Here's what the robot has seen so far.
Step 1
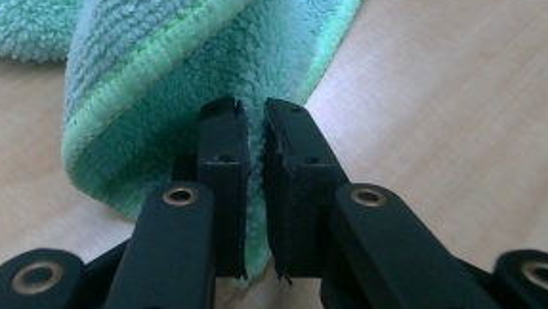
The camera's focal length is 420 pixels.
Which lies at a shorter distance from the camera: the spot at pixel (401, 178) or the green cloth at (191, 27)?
green cloth at (191, 27)
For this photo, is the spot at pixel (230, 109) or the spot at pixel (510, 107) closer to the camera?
spot at pixel (230, 109)
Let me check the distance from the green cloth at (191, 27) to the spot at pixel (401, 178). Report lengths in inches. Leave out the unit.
2.9
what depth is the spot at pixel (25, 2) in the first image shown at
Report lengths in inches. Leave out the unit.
4.1
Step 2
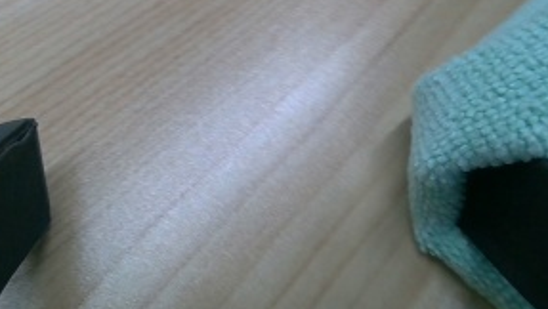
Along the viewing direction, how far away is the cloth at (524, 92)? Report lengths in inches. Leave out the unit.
3.0
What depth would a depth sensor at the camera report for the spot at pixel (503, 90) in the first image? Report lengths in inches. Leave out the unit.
5.3
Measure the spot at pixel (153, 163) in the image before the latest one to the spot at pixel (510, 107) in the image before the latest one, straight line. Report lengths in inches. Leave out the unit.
4.2
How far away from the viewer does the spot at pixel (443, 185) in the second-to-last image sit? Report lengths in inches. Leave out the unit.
4.7
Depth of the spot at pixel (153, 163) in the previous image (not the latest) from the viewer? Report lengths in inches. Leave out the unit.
3.8
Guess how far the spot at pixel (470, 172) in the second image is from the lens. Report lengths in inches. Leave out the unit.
3.3
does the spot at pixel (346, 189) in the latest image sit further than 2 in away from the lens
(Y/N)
Y
